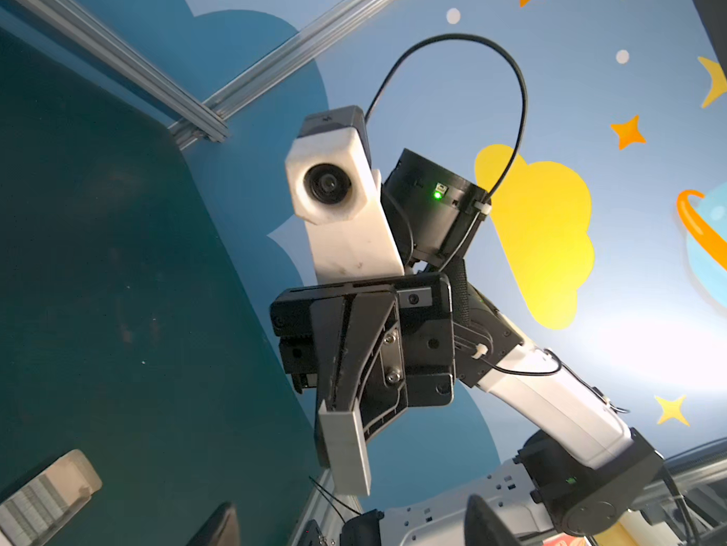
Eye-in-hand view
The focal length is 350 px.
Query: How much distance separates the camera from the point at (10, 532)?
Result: 21.6 centimeters.
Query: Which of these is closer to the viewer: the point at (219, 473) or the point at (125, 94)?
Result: The point at (219, 473) is closer to the camera.
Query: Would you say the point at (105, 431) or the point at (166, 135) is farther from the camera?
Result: That would be the point at (166, 135).
